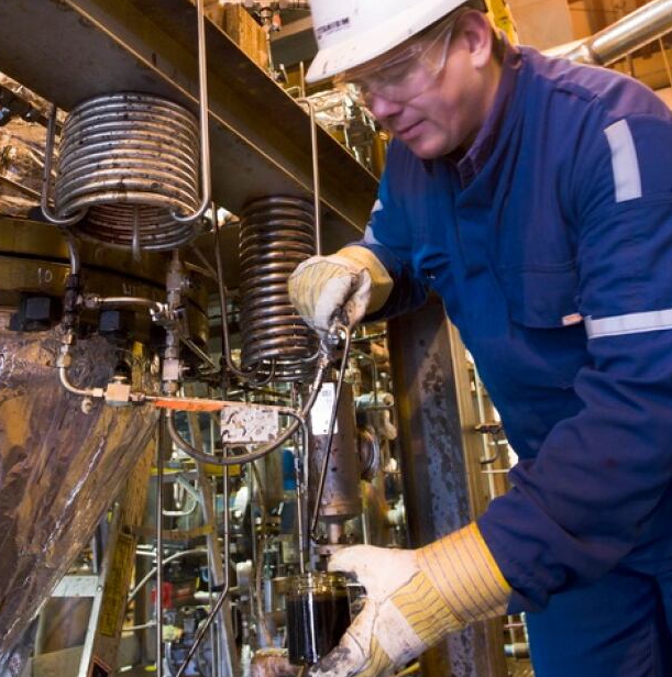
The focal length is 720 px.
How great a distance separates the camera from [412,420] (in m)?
1.98

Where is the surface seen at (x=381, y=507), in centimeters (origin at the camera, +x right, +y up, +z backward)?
(17, -65, -282)

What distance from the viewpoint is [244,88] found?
1206 millimetres

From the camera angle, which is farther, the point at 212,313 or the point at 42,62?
the point at 212,313

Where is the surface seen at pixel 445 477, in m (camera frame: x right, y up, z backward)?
(0.29, -0.36, -1.91)

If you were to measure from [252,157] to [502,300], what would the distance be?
1.73 feet

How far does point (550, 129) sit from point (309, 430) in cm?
53

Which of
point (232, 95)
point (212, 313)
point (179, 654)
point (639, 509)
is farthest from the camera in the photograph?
point (179, 654)

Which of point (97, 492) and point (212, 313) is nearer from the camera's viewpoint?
point (97, 492)

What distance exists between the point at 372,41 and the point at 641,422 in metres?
0.56

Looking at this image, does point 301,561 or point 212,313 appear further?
point 212,313

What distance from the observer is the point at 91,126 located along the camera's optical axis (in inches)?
39.0

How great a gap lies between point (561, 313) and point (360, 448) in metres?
1.03

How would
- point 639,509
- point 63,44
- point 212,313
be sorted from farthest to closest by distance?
point 212,313, point 63,44, point 639,509

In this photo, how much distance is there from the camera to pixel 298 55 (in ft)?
7.06

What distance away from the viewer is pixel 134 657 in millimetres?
4470

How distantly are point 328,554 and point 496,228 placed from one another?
0.52 meters

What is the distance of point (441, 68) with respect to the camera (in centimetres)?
92

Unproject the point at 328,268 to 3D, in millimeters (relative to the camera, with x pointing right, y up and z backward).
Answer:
(-12, 110, -1132)

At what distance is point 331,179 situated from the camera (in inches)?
62.6

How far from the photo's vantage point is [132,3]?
975 mm

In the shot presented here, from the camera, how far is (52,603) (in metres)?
3.29

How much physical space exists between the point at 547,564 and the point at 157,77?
799 mm
